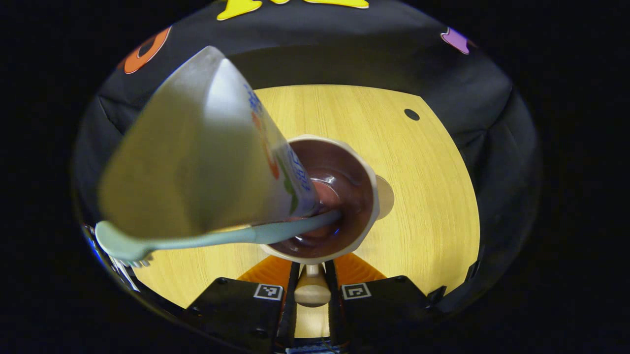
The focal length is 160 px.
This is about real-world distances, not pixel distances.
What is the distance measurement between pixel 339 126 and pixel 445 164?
1.086 ft

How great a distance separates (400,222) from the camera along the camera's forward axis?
273 millimetres

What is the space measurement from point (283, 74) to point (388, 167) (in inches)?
15.81

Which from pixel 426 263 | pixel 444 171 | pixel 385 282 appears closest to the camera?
pixel 385 282

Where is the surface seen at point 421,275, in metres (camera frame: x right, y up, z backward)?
(0.243, -0.241, -0.224)

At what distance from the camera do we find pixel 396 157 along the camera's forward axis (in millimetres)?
331

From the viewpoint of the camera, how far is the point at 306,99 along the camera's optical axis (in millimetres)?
368

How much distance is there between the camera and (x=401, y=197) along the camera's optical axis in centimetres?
29.3

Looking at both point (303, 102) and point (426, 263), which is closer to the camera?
point (426, 263)

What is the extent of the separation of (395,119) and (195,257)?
2.077ft

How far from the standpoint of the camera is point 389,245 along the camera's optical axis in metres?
0.26

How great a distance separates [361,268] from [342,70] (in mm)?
452

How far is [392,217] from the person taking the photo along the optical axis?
0.910 feet

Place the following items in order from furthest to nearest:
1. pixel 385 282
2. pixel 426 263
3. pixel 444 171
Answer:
1. pixel 444 171
2. pixel 426 263
3. pixel 385 282

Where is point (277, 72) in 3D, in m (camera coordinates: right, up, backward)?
(-0.102, 0.356, -0.342)

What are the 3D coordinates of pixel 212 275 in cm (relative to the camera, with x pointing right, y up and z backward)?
(-20.8, -22.4, -21.8)

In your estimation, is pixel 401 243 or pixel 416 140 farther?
pixel 416 140

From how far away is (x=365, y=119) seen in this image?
0.35 m

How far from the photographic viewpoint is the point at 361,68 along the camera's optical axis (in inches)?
11.37

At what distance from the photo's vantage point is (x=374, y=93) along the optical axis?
381 mm

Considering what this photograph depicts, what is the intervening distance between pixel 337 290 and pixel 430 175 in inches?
15.23
